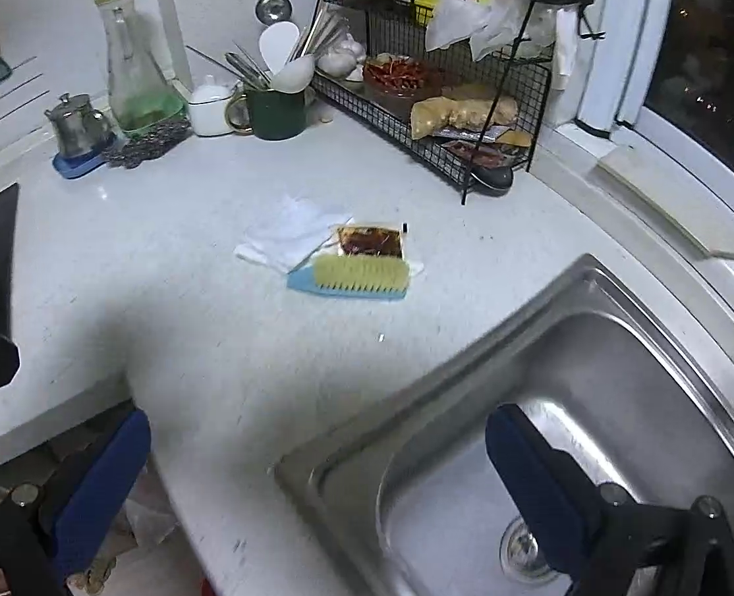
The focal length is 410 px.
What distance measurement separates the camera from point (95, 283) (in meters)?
0.37

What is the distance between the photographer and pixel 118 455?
2.97 inches

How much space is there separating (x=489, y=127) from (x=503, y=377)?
0.30m

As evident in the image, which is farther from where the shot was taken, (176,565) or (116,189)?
(176,565)

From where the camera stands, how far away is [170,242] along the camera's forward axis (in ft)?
1.35

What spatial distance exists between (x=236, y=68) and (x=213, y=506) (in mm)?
542

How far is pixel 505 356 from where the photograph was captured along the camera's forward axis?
34.5cm

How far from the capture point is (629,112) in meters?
0.41

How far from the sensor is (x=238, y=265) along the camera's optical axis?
1.290 feet

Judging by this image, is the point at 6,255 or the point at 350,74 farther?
the point at 350,74

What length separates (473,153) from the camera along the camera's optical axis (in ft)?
1.43

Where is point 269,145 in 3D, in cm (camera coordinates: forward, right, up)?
(52.8, -13.5, 21.8)

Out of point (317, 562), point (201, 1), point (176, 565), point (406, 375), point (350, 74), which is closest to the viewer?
point (317, 562)

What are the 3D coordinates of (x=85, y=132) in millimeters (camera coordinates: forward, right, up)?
(472, -435, 265)

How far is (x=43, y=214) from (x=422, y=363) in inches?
22.36

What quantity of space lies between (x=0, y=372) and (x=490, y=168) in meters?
0.48

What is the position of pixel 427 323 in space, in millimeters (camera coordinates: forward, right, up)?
(358, 55, -23)

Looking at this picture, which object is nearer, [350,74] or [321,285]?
[321,285]

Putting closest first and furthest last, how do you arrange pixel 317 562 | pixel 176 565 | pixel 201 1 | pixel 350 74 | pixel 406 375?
pixel 317 562 < pixel 406 375 < pixel 201 1 < pixel 350 74 < pixel 176 565

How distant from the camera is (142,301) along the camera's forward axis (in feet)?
1.18

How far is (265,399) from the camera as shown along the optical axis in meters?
0.31

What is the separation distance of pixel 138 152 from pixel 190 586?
101.2cm

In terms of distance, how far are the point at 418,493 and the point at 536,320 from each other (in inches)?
7.75
